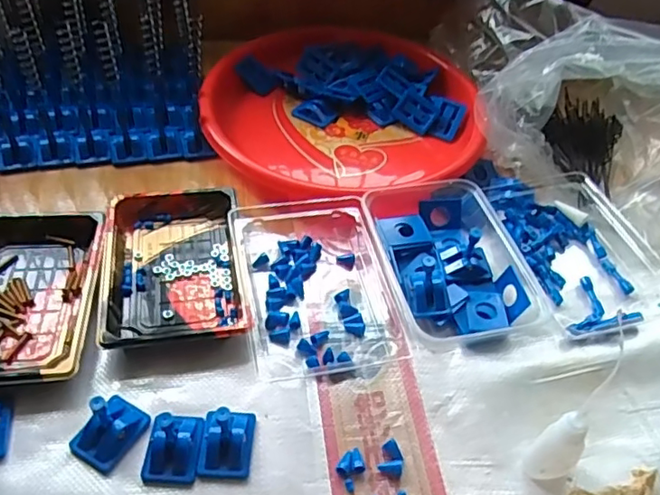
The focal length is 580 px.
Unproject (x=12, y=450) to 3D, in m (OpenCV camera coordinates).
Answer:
(-0.209, 0.134, 0.383)

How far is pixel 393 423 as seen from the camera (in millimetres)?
411

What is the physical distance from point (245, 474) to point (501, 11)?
522 mm

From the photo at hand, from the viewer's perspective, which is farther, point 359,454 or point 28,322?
point 28,322

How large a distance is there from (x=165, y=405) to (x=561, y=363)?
300 millimetres

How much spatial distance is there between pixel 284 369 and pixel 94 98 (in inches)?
15.56

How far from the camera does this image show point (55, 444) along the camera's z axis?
0.390 metres

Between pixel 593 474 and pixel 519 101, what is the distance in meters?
0.361

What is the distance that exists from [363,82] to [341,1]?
6.89 inches

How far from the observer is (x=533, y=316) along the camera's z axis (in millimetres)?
454

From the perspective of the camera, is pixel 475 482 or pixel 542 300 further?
pixel 542 300

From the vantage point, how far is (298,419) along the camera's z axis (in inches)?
16.13

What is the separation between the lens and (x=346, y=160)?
611 millimetres

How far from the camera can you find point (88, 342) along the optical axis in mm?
427

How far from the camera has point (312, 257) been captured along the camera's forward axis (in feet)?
1.665

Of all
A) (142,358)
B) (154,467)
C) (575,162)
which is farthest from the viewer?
(575,162)

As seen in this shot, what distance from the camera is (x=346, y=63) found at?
2.327 ft

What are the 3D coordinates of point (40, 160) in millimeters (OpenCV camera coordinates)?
(-289, -87, 581)

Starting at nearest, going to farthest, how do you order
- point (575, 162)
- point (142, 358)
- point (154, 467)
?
point (154, 467), point (142, 358), point (575, 162)

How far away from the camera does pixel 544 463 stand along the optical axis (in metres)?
0.379

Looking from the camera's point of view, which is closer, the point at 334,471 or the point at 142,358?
the point at 334,471

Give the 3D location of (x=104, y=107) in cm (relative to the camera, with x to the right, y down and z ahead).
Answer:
(-24.3, -15.2, 62.8)

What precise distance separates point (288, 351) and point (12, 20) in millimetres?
427
